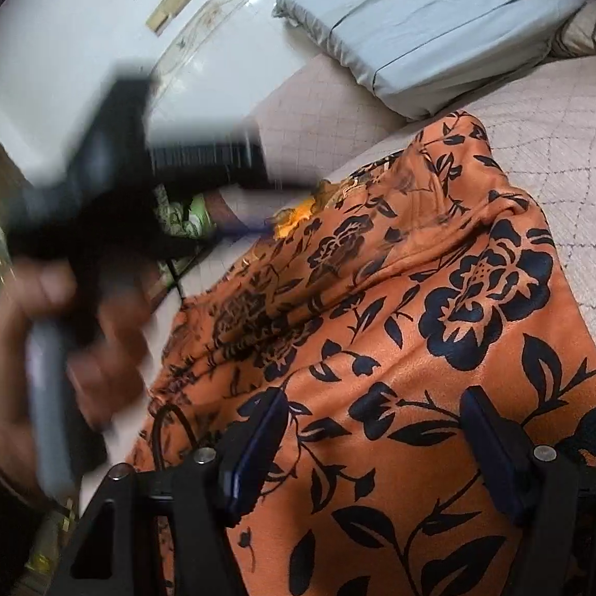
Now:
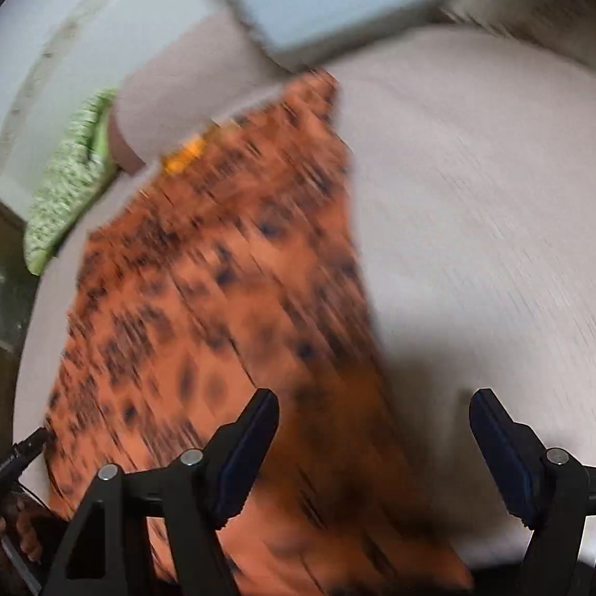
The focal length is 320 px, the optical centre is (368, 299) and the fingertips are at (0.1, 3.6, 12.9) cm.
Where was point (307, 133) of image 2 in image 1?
[458, 179]
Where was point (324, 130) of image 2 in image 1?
[484, 172]
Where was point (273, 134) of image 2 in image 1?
[406, 185]
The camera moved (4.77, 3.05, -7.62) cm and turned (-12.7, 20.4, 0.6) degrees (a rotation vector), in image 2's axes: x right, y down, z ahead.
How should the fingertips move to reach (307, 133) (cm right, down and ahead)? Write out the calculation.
Same point in image 1: (458, 179)
Lens distortion: too large to triangulate
Estimated depth ≈ 25.3 cm
Right of the camera ≈ -5.5 cm
Down from the camera ≈ -14.8 cm
Offset = (right, down, depth) - fingertips = (-5.5, -14.8, 25.3) - (0.1, 3.6, 12.9) = (-5.6, -18.4, 12.4) cm
Between the fingers? no
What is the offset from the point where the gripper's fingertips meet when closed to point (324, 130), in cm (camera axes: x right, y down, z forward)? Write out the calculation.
Same point in image 1: (484, 172)
Lens distortion: too large to triangulate
Estimated depth ≈ 24.7 cm
Right of the camera ≈ -3.8 cm
Down from the camera ≈ -14.7 cm
Offset = (right, down, depth) - fingertips = (-3.8, -14.7, 24.7) - (0.1, 3.6, 12.9) = (-3.9, -18.3, 11.8) cm
Between the fingers? no
